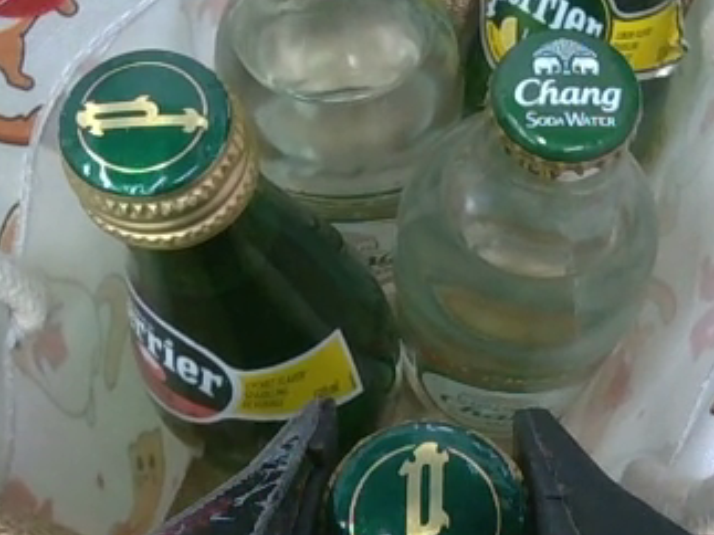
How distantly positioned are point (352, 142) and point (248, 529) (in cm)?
13.4

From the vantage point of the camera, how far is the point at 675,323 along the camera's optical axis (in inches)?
8.62

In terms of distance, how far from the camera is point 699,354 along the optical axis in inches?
7.37

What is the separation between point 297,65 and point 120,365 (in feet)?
0.31

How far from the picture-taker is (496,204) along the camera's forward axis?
0.17 meters

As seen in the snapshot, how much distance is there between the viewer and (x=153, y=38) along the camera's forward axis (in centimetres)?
22.8

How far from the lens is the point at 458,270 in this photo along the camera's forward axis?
19.0 cm

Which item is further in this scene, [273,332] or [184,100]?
[273,332]

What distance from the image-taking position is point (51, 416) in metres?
0.20

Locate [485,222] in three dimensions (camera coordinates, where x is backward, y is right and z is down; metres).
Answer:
(-0.179, 0.027, -0.009)

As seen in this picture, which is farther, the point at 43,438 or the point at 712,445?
the point at 43,438

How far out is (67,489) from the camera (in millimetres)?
208

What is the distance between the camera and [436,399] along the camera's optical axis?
0.24 meters

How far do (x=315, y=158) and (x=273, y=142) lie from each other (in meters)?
0.01

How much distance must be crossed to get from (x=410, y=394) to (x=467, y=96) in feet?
0.28

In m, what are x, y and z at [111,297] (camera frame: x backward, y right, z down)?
(-0.236, -0.064, 0.008)

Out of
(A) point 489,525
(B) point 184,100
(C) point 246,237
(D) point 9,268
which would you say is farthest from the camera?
(D) point 9,268

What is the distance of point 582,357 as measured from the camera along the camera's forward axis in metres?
0.20

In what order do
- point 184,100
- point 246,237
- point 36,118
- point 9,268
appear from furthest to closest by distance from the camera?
point 36,118
point 9,268
point 246,237
point 184,100

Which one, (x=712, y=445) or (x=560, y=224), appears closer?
(x=712, y=445)

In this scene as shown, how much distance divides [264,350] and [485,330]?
0.172 ft

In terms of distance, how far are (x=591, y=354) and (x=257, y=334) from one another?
8.3cm

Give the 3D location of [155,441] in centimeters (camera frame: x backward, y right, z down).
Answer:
(-26.0, -5.8, 5.1)
